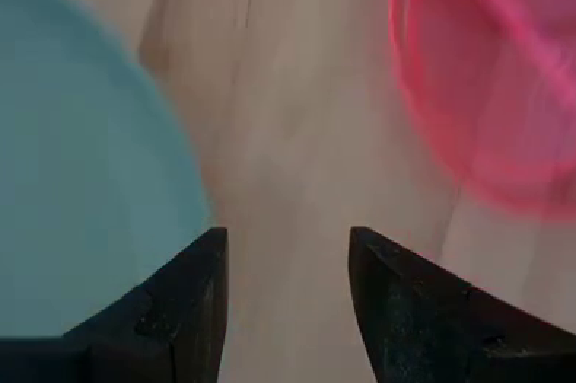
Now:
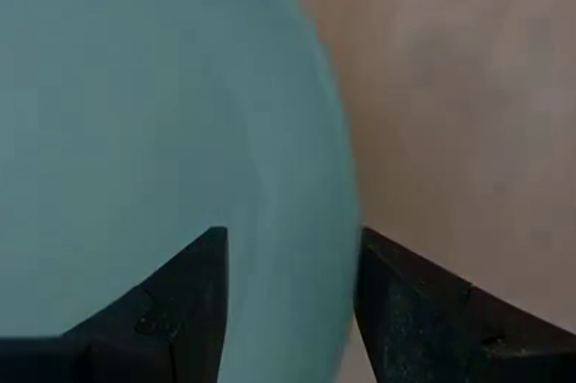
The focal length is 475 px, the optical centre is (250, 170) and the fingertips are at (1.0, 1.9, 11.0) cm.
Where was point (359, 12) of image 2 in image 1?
[224, 142]
